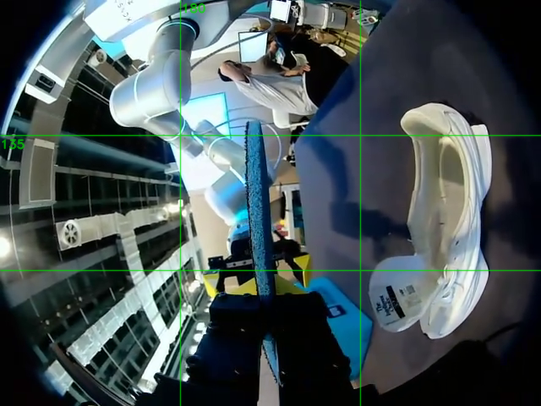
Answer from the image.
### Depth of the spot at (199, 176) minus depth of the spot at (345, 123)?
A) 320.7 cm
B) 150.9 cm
B

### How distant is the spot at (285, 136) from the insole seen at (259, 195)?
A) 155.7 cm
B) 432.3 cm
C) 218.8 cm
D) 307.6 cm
C

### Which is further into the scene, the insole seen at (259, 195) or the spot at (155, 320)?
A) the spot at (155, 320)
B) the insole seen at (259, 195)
A

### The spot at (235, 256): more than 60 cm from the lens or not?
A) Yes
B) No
B

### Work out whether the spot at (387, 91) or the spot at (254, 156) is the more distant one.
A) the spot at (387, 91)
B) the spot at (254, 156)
A

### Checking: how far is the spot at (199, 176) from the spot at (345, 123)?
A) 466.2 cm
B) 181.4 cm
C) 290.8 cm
B

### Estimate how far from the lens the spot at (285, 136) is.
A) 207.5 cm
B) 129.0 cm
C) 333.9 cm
A

